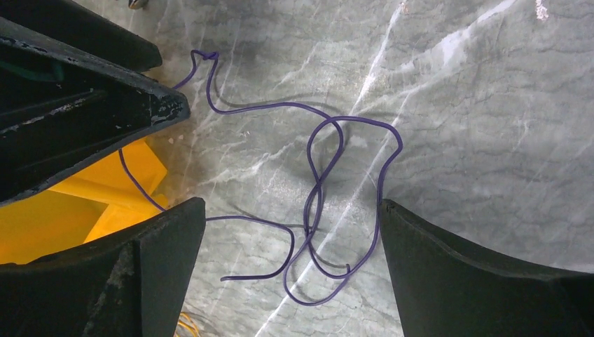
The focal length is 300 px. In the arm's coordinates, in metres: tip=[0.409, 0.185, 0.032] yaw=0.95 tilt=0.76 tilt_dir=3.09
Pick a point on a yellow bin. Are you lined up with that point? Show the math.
Yellow bin: pixel (60, 210)
Where the gripper would land if lowered straight down: (312, 191)
Offset right in the image ≈ -0.221 m
Offset up in the image ≈ -0.042 m
Image right, in the arm's axes = (cos(yaw), sin(yaw)) = (cos(0.95), sin(0.95)) = (0.582, 0.813)
Image up, in the arm's axes = (-sin(yaw), cos(yaw)) = (-0.813, 0.582)
Move = offset right · image right + offset up · image up = -0.221 · (0.582, 0.813) + (-0.042) · (-0.813, 0.582) = (-0.094, -0.204) m
Target = tip + move = (0.409, 0.185) + (-0.094, -0.204) = (0.315, -0.019) m
Length of the move = √((-0.094)² + (-0.204)²) = 0.225 m
Lined up (within 0.02 m)? 0.225 ≥ 0.02, so no
